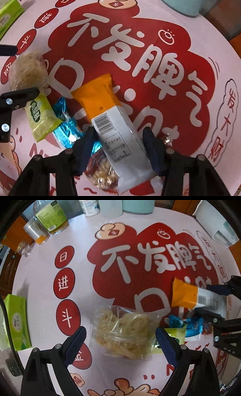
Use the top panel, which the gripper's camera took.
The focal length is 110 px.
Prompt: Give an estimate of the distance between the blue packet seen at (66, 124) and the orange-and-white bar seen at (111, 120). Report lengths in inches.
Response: It comes to 2.1 in.

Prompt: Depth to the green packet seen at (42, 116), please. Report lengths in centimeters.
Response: Looks like 10.5 cm.

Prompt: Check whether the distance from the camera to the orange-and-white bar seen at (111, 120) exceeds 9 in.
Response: Nope.

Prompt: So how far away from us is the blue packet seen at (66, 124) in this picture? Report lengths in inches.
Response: 4.6 in from the camera.

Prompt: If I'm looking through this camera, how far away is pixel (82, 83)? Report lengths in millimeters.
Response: Estimated at 144 mm.

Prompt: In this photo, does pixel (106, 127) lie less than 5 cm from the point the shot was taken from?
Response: Nope.

